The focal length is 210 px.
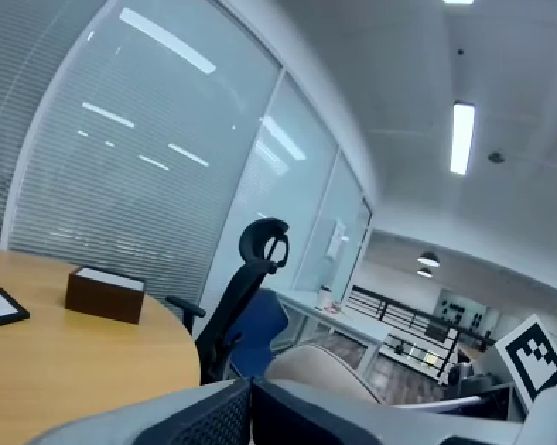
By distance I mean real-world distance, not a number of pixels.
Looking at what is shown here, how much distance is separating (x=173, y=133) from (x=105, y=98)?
1.180 feet

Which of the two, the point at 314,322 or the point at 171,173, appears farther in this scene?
the point at 314,322

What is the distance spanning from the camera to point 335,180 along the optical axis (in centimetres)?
245.7

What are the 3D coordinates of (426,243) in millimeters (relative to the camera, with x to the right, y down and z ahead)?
(2508, 254, 3377)

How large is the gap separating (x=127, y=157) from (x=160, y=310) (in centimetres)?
71.5

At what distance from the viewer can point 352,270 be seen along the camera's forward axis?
12.153ft

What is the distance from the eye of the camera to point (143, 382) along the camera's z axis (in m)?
0.258

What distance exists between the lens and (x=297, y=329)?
7.880 feet

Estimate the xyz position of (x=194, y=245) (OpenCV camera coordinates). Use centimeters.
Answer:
(-48.7, 12.1, 117.8)

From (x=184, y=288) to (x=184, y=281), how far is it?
0.156 feet

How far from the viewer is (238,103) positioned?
127.7cm

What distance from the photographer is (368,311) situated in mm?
3845

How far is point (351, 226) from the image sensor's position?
10.327ft

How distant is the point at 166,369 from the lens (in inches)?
12.69

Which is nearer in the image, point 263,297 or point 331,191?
point 263,297

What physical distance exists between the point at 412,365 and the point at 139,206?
442.9 centimetres

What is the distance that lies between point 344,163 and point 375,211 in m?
1.671

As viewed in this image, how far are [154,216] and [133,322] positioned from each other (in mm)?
664

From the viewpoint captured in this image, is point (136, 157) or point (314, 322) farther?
point (314, 322)

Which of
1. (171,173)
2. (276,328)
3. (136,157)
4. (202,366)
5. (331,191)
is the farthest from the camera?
(331,191)

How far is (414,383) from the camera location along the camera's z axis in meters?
2.284

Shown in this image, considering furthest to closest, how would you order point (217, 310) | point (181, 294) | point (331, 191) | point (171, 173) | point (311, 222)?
point (331, 191) → point (311, 222) → point (181, 294) → point (171, 173) → point (217, 310)

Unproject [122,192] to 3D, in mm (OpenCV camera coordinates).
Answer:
(-700, -169, 837)
